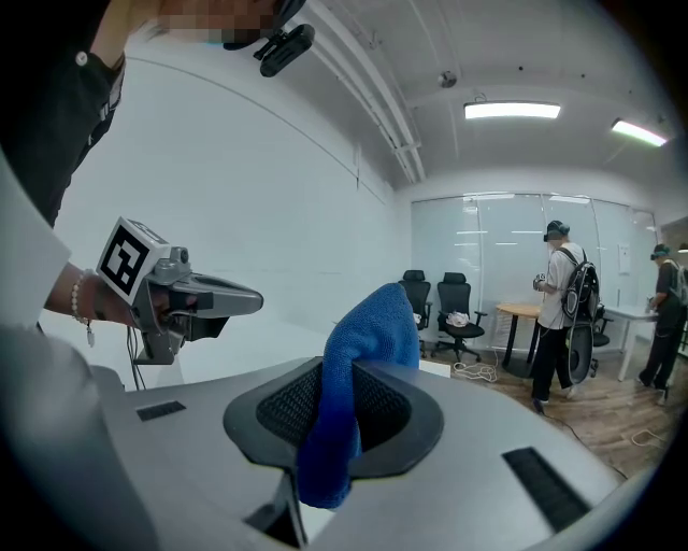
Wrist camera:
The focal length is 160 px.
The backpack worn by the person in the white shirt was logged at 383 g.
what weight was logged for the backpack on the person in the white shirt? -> The backpack was logged at 383 g.
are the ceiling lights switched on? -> Yes, the ceiling lights are on.
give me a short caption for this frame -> Wrist-camera view of a gripper at work in a white-walled room, with people in headsets in the background.
How distant is the spot at pixel (374, 225) from the black chairs seen at (457, 299)? Reply in plain English. -> Approximately 1.56 m.
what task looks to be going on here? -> Someone seems to be using a hand-held gripper to pick up or move a blue cloth.
